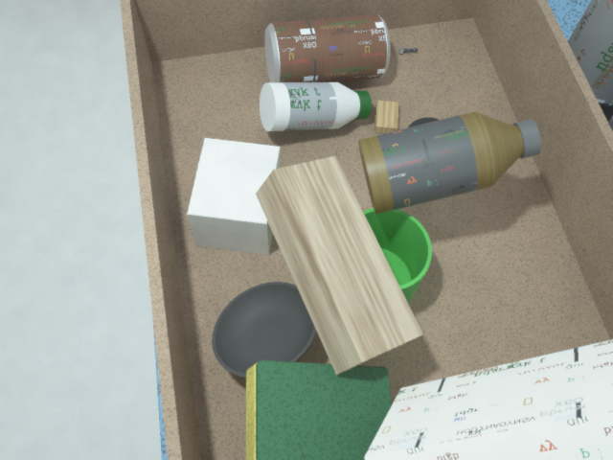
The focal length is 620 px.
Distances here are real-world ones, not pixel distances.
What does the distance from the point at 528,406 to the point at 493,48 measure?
475 mm

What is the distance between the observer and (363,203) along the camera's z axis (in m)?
0.625

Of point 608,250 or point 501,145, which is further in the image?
point 608,250

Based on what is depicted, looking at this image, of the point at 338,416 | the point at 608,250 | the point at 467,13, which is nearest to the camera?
the point at 338,416

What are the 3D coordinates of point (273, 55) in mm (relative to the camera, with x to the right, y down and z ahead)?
(-33, -175, 618)

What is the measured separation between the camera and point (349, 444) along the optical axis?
445mm

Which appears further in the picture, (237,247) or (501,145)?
(237,247)

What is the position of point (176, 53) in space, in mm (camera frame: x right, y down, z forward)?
(-145, -198, 691)

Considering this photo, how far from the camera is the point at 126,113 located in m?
1.719

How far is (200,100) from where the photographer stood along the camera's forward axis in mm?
675

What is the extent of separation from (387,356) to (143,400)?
97.1 centimetres

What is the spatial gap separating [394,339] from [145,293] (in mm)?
1144

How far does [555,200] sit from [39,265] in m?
1.274

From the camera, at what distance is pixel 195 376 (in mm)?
545

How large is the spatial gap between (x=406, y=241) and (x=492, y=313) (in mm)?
109

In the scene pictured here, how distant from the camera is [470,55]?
2.343 ft

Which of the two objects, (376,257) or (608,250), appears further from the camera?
(608,250)

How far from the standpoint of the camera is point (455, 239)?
611mm

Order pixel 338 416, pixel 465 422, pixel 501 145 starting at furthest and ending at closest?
pixel 501 145 > pixel 338 416 > pixel 465 422

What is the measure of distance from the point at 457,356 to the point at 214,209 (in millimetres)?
255

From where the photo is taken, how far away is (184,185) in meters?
0.628

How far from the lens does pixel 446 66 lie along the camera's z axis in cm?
70.6

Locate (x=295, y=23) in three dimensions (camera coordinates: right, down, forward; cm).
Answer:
(-1.1, -21.0, 62.8)
